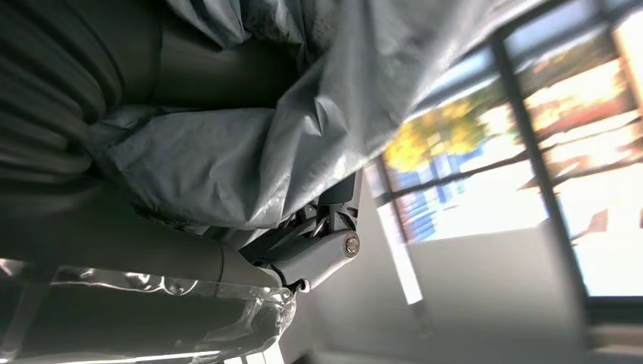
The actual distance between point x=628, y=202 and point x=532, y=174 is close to 2.1 feet.
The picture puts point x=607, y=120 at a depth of 7.7 feet.
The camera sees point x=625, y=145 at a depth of 7.6 feet.
